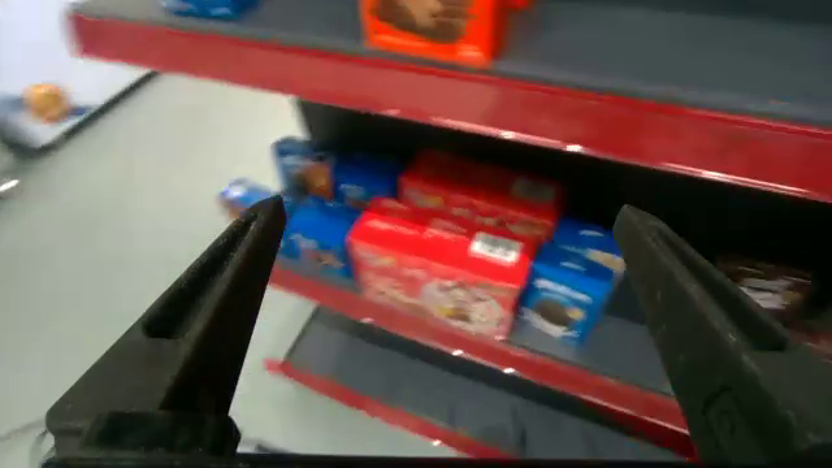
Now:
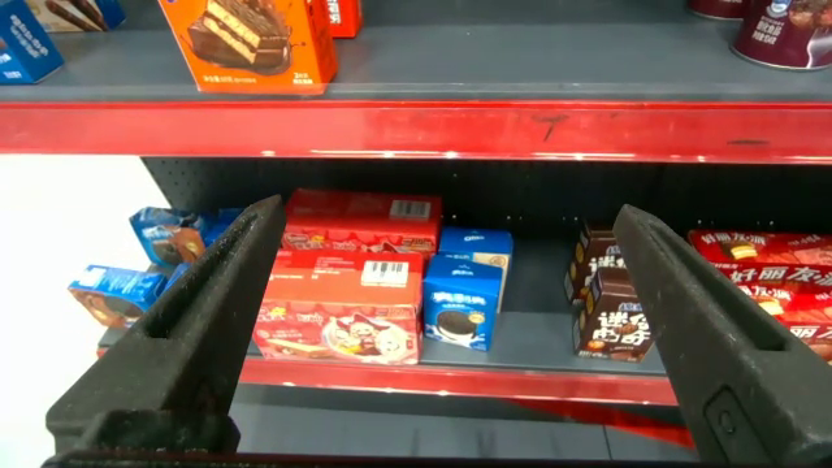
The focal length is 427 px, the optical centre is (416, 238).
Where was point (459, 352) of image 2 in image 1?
[546, 341]
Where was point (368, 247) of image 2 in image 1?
[483, 219]
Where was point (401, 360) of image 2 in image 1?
[488, 333]
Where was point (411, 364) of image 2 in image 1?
[495, 339]
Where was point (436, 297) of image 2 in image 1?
[538, 283]
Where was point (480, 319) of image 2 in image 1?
[578, 315]
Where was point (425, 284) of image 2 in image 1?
[532, 268]
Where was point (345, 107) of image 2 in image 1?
[505, 85]
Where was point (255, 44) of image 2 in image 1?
[435, 10]
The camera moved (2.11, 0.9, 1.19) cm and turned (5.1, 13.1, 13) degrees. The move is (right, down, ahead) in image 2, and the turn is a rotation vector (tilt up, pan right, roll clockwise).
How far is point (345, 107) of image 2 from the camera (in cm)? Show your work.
In image 1: (505, 85)
Lens distortion: small
Corrected for the turn = (505, 85) rotated by (-5.1, -13.1, -13) degrees = (375, 124)
Disparity in x = 375 - 345 = 30 px
Pixels from centre = 375 - 416 = -41 px
Depth = (focal length * move right - pixels from centre * move ahead) / disparity = (427 * 2.11 - (-41) * 1.19) / 30 = (900.97 - (-48.79)) / 30 = 949.76 / 30 = 31.7 cm
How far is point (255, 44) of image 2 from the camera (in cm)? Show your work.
In image 1: (435, 10)
Lens distortion: small
Corrected for the turn = (435, 10) rotated by (-5.1, -13.1, -13) degrees = (291, 63)
Disparity in x = 291 - 255 = 36 px
Pixels from centre = 291 - 416 = -125 px
Depth = (focal length * move right - pixels from centre * move ahead) / disparity = (427 * 2.11 - (-125) * 1.19) / 36 = (900.97 - (-148.75)) / 36 = 1049.72 / 36 = 29.2 cm
